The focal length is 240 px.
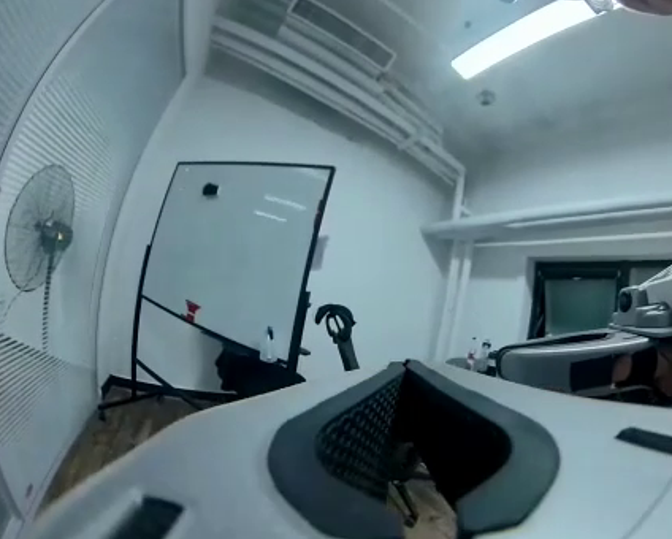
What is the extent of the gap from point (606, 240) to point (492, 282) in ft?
3.84

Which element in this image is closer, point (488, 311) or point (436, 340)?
point (488, 311)

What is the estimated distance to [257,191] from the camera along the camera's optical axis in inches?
45.05

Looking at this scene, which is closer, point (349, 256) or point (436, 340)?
point (349, 256)

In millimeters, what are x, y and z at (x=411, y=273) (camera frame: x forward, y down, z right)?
(2532, 52, 816)

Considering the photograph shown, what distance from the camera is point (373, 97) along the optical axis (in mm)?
1729

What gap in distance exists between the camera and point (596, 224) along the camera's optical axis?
3.460 feet

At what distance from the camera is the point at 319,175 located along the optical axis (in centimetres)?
103.5

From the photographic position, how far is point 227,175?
1.23 metres

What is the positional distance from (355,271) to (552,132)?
2436mm

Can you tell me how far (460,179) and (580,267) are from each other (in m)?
1.54

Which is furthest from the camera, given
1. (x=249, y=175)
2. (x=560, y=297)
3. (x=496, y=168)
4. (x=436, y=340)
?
(x=436, y=340)

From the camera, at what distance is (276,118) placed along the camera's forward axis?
6.273ft

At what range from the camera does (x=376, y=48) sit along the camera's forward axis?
53.22 inches

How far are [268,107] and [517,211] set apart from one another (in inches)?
90.66

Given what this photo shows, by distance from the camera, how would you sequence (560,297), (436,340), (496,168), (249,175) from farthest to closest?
(436,340), (496,168), (560,297), (249,175)

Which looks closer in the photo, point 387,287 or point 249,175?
point 249,175

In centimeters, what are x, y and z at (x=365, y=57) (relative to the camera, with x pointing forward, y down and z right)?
(139.4, -156.1, 13.5)

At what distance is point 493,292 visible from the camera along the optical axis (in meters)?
2.10

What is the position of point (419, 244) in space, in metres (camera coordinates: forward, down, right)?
(2.568, -0.272, 0.928)

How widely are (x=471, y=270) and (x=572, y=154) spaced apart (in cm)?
159.2

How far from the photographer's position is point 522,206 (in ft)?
5.85

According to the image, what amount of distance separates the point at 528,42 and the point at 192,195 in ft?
7.08
